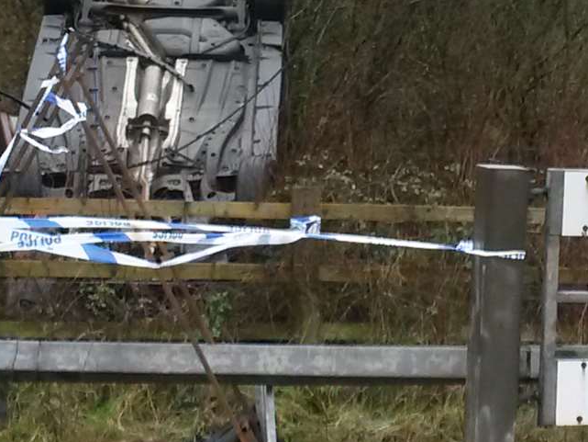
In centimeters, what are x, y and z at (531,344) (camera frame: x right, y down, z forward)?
(97, 50, 651)

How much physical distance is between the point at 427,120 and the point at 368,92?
71 centimetres

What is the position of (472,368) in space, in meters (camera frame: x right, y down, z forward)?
(0.70, 0.58, 6.27)

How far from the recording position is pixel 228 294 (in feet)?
28.1

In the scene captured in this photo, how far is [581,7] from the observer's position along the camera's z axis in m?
13.2

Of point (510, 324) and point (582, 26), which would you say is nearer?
point (510, 324)

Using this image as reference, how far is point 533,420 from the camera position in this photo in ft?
23.2

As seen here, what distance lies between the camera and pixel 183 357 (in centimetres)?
694

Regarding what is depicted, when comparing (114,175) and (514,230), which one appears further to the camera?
(114,175)

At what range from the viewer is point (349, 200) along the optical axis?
9.62m

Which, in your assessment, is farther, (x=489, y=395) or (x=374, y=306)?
(x=374, y=306)

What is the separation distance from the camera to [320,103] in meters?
13.7

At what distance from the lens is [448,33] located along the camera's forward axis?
44.5ft

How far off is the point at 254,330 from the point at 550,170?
2.88 metres

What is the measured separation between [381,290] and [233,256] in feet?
3.51

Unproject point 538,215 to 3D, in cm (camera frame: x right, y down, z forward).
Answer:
(133, -3, 863)

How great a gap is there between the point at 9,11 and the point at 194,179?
15.8 feet

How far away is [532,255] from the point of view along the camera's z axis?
880 centimetres

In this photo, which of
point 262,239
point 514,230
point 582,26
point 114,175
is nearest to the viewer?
point 514,230

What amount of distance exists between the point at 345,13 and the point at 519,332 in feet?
26.8

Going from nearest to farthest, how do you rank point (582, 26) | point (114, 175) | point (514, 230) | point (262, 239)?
point (514, 230) < point (262, 239) < point (114, 175) < point (582, 26)

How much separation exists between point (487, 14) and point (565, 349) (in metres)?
7.42

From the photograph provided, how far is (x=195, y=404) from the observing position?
773 centimetres
